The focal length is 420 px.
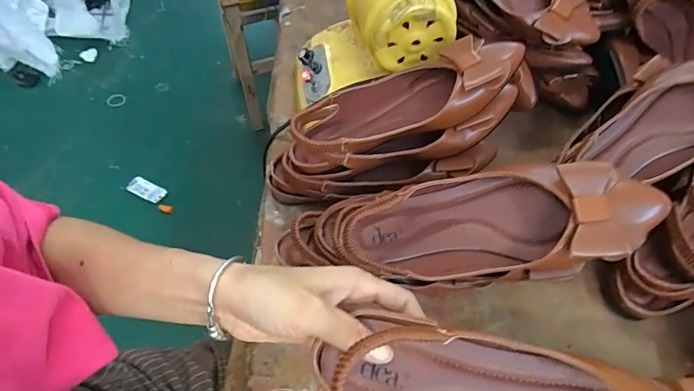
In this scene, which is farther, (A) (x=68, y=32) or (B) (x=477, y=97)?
(A) (x=68, y=32)

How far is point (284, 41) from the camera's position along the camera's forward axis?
692 mm

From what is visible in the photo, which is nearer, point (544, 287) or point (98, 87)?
point (544, 287)

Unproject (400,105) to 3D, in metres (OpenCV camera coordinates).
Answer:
(0.059, -0.101, 0.466)

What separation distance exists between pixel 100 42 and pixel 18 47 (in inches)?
11.22

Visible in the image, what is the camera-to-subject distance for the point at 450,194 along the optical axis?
38.6 centimetres

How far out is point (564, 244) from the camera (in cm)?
31.6

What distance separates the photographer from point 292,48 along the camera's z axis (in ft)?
2.232

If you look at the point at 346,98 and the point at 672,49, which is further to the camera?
the point at 672,49

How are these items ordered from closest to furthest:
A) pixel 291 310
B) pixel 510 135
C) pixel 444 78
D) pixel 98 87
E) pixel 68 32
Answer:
1. pixel 291 310
2. pixel 444 78
3. pixel 510 135
4. pixel 98 87
5. pixel 68 32

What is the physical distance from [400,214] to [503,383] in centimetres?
17.7

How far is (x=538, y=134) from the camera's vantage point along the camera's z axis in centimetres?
57.6

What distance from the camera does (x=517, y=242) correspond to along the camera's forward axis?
359 millimetres

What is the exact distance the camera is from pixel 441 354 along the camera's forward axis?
263mm

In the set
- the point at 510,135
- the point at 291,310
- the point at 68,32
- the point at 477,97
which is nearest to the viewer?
the point at 291,310

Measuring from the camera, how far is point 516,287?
449 millimetres

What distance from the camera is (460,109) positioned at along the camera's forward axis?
40.6cm

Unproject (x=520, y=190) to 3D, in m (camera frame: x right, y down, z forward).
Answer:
(0.150, -0.004, 0.364)

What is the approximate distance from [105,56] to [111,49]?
0.286ft

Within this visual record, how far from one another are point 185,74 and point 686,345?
176.3cm

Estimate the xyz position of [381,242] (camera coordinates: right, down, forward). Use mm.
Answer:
(32, 45, 396)

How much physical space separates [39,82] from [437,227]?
6.363 feet
